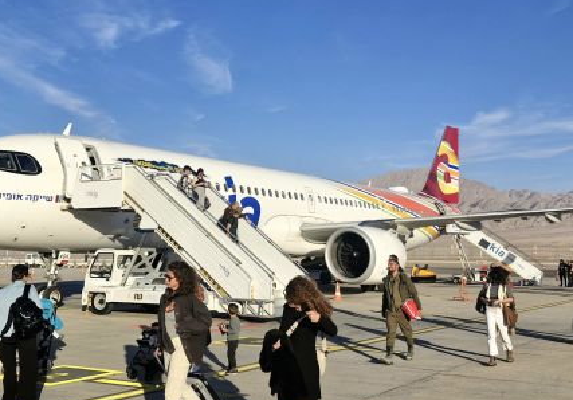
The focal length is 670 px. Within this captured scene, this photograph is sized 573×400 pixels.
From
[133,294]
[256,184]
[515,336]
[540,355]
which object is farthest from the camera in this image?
[256,184]

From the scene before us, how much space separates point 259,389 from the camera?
27.9 ft

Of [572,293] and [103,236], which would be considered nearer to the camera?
[103,236]

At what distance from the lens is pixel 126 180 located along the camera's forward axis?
1669 cm

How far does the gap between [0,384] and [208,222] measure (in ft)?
22.7

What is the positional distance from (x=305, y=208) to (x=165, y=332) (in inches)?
762

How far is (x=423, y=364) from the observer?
10.4m

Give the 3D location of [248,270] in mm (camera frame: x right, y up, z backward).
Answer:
(-806, -1516, -14371)

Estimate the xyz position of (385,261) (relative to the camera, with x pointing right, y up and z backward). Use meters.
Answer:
(2.95, -1.81, -19.80)

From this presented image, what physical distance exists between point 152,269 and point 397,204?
56.7ft

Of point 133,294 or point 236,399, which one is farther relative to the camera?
point 133,294

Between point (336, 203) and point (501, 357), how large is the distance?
17233 mm

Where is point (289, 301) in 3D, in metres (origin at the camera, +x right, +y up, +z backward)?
(0.02, -0.87, -5.75)

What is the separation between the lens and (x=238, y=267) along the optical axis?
1439 centimetres

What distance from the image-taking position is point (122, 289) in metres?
16.9

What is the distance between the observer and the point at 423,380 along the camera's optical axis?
9138 millimetres

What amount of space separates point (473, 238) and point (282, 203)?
10269 mm

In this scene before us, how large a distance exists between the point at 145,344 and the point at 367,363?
12.0 ft

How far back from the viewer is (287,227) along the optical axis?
24064 mm

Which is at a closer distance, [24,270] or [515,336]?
[24,270]

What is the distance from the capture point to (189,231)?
15.2m

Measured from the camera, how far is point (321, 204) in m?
26.9

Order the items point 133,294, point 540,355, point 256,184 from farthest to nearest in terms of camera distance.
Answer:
point 256,184
point 133,294
point 540,355
